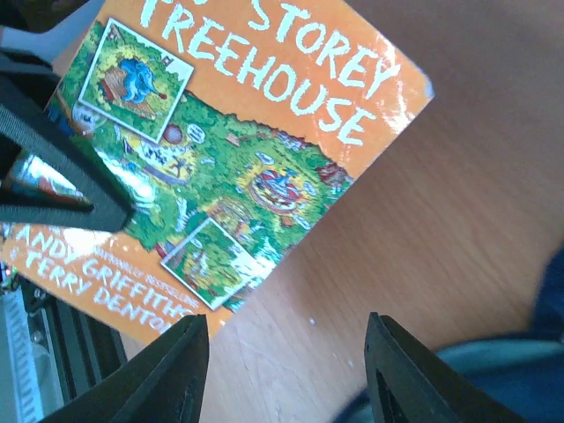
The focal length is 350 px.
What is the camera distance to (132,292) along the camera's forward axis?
18.3cm

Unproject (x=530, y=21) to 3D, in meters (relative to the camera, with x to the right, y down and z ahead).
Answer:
(0.190, -0.145, 0.262)

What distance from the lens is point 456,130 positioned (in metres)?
0.27

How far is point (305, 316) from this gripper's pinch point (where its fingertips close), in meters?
0.19

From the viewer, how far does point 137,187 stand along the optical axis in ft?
0.54

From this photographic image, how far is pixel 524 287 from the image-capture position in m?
0.22

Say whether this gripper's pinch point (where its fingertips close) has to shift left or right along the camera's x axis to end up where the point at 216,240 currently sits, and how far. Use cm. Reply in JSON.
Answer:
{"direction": "left", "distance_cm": 3.4}

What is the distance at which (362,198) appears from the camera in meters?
0.28

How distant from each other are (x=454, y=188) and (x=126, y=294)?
0.760ft

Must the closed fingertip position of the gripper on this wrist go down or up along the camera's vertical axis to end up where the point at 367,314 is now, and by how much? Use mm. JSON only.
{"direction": "down", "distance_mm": 44}

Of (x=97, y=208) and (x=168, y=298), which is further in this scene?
(x=168, y=298)

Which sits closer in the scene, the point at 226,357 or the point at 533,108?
the point at 533,108

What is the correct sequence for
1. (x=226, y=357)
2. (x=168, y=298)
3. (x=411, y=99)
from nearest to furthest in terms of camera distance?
(x=411, y=99) → (x=168, y=298) → (x=226, y=357)

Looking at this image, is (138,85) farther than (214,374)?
No

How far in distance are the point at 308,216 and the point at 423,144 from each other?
0.16 meters

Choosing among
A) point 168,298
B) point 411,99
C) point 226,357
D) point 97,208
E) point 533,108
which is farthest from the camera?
point 226,357

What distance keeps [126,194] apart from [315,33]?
11.2cm

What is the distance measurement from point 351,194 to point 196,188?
15.9 centimetres

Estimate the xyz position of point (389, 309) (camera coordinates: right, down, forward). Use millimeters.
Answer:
(79, 73, 254)

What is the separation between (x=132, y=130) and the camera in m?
0.15

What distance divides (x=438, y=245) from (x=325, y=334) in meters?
0.11

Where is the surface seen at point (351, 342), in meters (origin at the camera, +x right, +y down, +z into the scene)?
(0.052, 0.099, 0.259)

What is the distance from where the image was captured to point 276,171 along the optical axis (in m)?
0.16

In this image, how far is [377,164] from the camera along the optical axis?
11.21 inches

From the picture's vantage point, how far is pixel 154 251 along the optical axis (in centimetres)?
17.5

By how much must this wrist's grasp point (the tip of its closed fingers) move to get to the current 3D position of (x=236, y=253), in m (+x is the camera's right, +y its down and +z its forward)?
(-0.024, -0.013, 0.076)

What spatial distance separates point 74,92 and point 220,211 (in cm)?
8.2
